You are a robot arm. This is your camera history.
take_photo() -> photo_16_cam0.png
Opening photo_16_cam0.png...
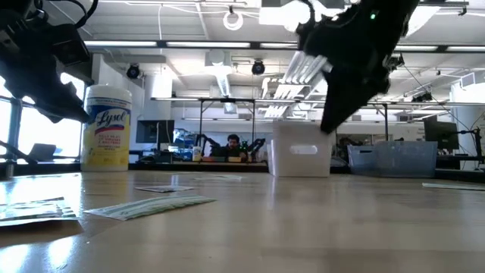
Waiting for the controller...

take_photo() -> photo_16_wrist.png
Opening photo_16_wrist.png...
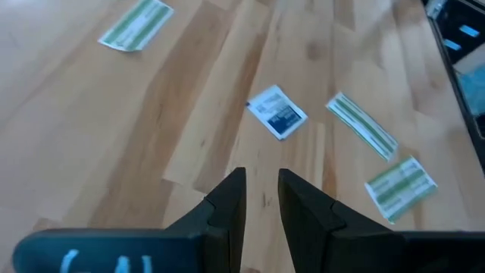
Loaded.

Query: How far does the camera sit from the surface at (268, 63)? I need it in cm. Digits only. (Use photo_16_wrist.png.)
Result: 28.1
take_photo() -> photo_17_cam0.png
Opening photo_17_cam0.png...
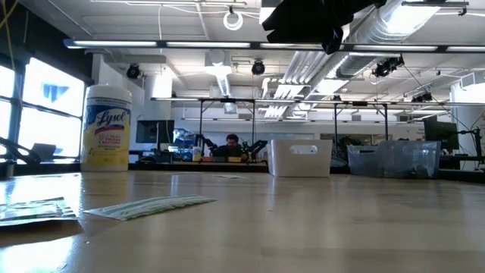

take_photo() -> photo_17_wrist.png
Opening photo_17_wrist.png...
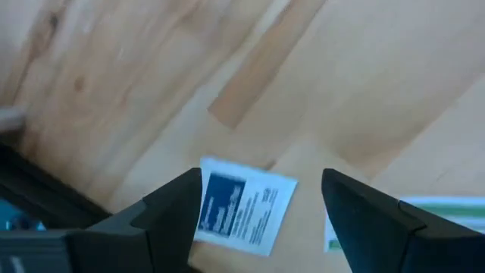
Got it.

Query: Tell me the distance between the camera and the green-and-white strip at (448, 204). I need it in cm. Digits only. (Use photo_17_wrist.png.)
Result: 12.8
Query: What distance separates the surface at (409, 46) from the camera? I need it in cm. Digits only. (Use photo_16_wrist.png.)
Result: 41.8
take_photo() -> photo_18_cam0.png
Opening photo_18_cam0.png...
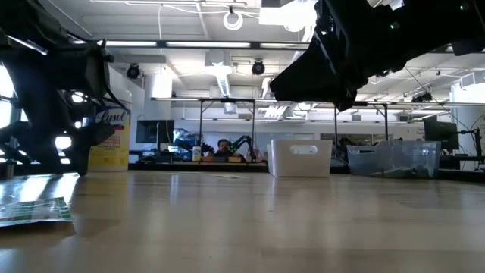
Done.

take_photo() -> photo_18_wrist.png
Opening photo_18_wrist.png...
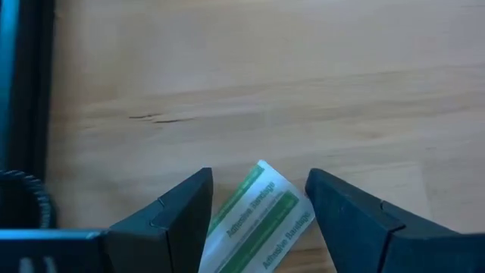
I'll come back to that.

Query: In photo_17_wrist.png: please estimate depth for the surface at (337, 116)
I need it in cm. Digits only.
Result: 11.7
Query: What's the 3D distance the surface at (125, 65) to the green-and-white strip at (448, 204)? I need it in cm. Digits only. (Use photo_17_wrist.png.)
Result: 17.7
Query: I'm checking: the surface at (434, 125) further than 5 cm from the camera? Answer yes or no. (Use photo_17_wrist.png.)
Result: Yes
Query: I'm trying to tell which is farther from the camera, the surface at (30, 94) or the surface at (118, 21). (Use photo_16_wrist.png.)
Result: surface at (118, 21)
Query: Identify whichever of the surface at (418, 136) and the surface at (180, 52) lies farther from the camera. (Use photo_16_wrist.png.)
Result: surface at (418, 136)
